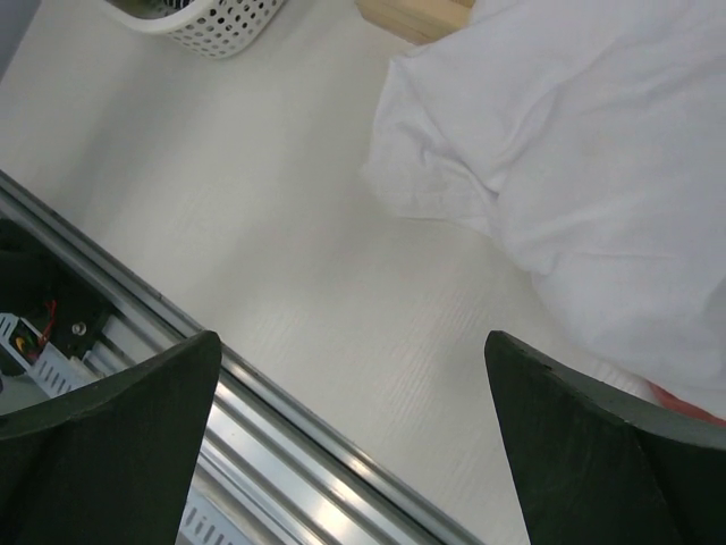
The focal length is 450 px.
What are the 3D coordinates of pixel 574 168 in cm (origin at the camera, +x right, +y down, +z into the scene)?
(11.3, -5.7, 23.5)

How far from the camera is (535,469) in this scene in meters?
0.107

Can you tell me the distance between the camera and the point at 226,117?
426mm

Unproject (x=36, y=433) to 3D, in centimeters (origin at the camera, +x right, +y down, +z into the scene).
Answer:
(-4.8, 2.3, 6.5)

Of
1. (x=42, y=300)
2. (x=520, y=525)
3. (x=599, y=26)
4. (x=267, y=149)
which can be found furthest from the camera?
(x=42, y=300)

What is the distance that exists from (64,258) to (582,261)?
0.493 meters

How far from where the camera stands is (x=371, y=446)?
0.344 meters

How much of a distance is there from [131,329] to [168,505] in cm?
37.2

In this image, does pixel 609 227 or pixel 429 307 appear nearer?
pixel 609 227

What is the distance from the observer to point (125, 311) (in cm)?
43.8

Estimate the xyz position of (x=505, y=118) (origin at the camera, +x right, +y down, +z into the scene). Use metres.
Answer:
(0.088, -0.097, 0.272)

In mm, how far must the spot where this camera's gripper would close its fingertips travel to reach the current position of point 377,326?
206

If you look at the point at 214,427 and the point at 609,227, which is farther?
the point at 214,427

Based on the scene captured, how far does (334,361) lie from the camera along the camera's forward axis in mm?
362

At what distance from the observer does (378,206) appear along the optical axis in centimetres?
36.6

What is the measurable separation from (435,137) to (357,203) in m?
0.089

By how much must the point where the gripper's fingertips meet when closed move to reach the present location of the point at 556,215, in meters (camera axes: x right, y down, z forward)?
(0.111, -0.054, 0.095)

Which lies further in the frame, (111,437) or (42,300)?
(42,300)

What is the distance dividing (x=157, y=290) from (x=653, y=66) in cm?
42.1

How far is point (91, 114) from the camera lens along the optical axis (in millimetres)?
487

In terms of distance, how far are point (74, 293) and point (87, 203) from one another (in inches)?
3.87

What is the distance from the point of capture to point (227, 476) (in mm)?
379

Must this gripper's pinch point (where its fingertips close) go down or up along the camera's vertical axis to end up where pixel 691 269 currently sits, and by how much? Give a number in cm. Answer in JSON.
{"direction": "up", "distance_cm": 2.3}

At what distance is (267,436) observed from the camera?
0.373 meters

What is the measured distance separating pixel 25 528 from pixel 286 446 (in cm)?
32.0

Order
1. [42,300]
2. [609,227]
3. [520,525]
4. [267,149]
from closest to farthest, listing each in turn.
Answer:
[609,227], [520,525], [267,149], [42,300]

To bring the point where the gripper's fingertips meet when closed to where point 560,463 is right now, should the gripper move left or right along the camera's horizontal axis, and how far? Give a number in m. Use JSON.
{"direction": "right", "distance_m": 0.046}
